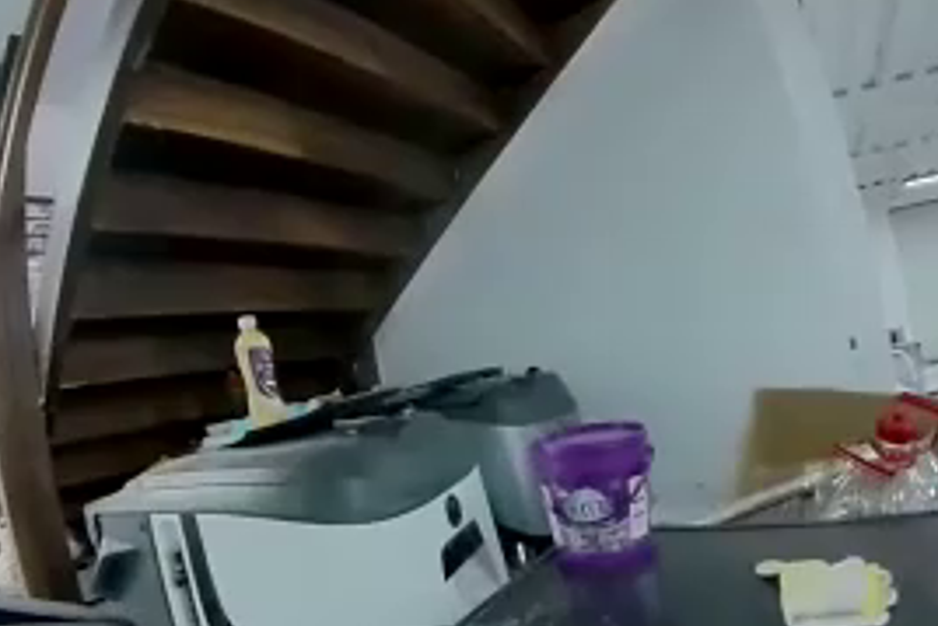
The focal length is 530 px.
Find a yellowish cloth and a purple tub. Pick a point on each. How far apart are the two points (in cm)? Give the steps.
Yellowish cloth: at (831, 589), depth ≈ 41.3 cm
Purple tub: at (593, 494), depth ≈ 65.5 cm
Difference in the image plane ≈ 18.1 cm
Depth difference = 65.5 - 41.3 = 24.2 cm
Distance = √(difference in the image plane² + depth difference²) = √(18.1² + 24.2²) = 30.2 cm
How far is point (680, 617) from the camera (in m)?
0.495
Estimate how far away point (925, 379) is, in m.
4.638
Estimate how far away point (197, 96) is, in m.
1.056
